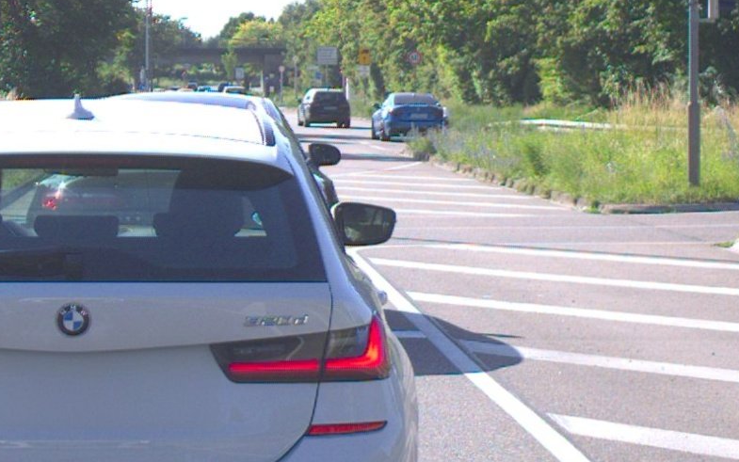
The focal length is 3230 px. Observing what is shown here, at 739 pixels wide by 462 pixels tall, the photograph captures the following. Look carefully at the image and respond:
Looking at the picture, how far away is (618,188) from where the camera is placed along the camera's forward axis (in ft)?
140

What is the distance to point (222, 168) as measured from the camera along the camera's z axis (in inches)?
316

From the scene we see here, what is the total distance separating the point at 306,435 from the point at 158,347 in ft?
1.36

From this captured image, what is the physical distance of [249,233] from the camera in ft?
25.8

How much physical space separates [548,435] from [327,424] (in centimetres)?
626

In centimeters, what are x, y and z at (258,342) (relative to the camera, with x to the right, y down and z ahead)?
(-26, 27, 768)

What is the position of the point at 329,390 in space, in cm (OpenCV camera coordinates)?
(-9, 38, 778)

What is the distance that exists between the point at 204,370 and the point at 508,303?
14736 millimetres

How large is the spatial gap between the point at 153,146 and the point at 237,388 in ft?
2.66

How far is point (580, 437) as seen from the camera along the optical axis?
13.9m

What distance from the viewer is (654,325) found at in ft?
67.8

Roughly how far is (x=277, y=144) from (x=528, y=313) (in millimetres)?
13166

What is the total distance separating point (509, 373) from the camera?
17051 mm

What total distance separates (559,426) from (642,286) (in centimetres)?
1042

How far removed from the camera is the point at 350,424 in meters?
7.78

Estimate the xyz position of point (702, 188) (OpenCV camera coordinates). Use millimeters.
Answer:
(4131, -532, 40400)

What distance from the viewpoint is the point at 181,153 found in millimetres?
8239

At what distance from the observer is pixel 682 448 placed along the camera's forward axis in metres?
13.6
